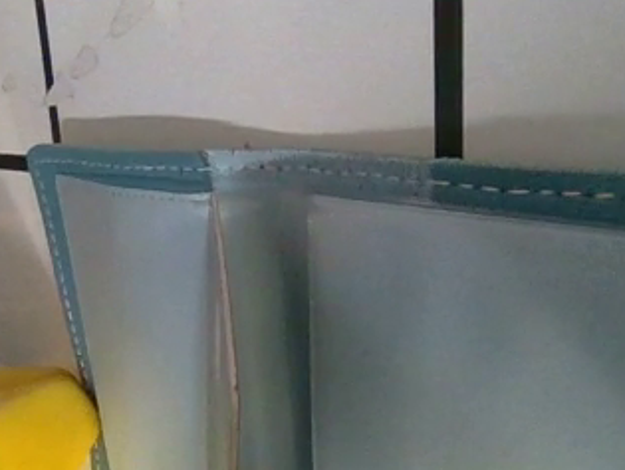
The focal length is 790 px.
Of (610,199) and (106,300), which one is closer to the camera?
(610,199)

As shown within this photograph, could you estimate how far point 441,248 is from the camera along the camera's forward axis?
9.2 cm

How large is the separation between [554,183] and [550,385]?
2.1 centimetres

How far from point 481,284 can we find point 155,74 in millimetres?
73

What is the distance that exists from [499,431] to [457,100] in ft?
0.125

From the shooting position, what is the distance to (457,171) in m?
0.093

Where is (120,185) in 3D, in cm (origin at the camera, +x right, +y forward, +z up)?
(-3.5, 13.9, 0.9)

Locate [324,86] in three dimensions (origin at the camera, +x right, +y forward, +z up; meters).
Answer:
(0.001, 0.108, 0.020)

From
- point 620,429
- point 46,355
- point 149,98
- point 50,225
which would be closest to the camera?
point 620,429

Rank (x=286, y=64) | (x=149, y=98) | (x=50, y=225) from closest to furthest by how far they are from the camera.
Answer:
(x=286, y=64), (x=149, y=98), (x=50, y=225)

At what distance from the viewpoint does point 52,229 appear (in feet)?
0.533

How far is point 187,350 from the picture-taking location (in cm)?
13.4

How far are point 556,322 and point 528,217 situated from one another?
1.1cm

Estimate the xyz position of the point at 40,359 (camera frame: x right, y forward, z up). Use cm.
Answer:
(-7.0, 19.4, -3.2)

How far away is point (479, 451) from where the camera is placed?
0.094m

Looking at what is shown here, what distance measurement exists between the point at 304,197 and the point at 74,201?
0.062m

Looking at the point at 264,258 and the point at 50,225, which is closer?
the point at 264,258

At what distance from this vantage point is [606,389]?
81 millimetres

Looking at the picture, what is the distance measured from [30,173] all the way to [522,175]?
0.381 ft

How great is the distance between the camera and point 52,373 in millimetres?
171

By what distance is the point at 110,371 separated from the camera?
0.158 meters

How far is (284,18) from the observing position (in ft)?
0.364

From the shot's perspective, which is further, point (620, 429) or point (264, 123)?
point (264, 123)
